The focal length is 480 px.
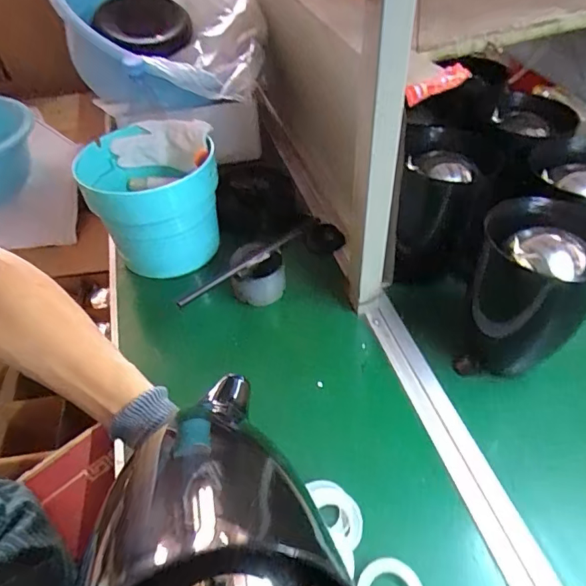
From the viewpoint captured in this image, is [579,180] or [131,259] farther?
[131,259]

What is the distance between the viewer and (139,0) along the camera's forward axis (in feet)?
2.894

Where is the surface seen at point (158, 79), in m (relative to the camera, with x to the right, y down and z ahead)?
(-0.213, -0.339, 0.768)

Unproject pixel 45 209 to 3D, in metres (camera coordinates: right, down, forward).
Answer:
(-0.702, -0.237, 1.369)

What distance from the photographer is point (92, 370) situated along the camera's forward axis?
383 mm

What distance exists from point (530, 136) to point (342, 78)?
0.866ft

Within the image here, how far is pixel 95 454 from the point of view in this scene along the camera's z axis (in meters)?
0.577

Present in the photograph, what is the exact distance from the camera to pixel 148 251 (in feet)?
2.273

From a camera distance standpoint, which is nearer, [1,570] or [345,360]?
[1,570]

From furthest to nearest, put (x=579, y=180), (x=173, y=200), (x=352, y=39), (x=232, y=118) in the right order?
(x=232, y=118), (x=173, y=200), (x=579, y=180), (x=352, y=39)

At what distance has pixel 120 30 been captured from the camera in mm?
850

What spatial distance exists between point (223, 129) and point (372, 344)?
45.2cm

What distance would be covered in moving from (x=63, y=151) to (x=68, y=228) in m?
0.218

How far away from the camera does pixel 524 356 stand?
1.775 feet

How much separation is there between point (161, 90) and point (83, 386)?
0.560 metres

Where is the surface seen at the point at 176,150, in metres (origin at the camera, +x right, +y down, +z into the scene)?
(-0.175, -0.213, 0.721)

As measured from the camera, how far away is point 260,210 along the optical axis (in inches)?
31.92

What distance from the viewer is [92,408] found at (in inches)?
15.46

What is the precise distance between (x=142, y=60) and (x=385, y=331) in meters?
0.550

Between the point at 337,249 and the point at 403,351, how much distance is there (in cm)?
22.0

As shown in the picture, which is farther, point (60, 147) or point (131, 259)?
point (60, 147)

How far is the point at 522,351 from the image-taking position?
1.771ft

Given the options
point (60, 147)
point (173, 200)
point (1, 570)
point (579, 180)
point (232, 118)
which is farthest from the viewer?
point (60, 147)
